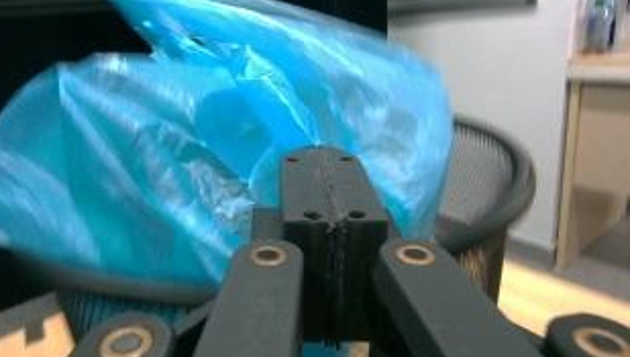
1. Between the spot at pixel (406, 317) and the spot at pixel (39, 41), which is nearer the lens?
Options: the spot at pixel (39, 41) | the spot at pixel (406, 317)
the spot at pixel (406, 317)
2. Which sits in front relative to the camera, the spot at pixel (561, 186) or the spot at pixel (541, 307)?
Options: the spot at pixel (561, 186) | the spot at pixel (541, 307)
the spot at pixel (541, 307)
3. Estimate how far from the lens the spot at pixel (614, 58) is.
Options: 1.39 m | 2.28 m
1.39 m
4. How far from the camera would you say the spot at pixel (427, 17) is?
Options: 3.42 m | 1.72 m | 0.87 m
1.72 m
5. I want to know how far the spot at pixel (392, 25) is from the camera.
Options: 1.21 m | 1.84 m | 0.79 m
1.84 m
